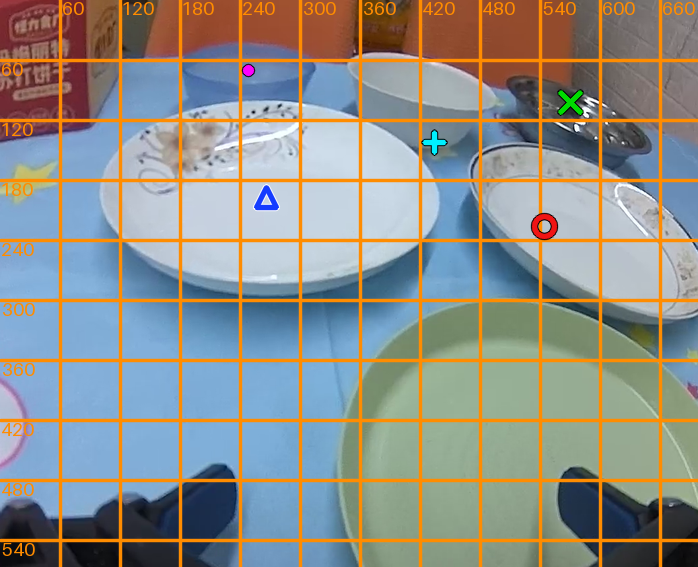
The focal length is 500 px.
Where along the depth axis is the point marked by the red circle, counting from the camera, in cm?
31.1 centimetres
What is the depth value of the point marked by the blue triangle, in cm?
28.2 centimetres
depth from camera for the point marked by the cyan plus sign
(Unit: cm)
35.2 centimetres
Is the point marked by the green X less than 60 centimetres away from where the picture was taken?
yes
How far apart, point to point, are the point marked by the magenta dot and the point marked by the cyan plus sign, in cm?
16.6 centimetres
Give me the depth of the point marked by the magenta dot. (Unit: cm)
38.3 centimetres
